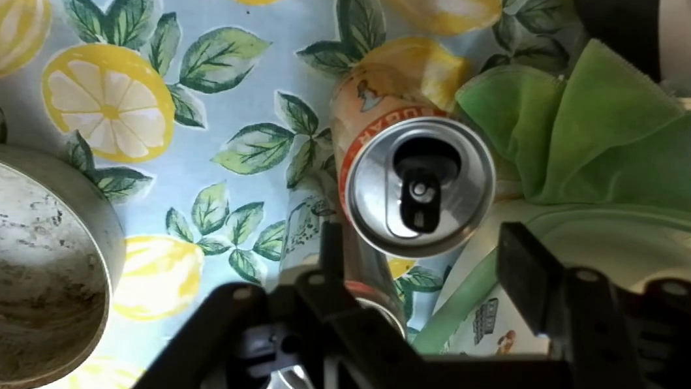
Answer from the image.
The distance from the camera to the metal pot @ (14, 267) is three hundred thirty-four millimetres.
In camera coordinates, point (149, 35) has a depth of two hundred eighty-two millimetres.
Out of point (391, 146) and point (185, 108), the one further from the camera is point (185, 108).
Between point (217, 190) and point (357, 357), the one more in the foreground is point (357, 357).
In this image, the depth of point (180, 137) is roughly three hundred seven millimetres.
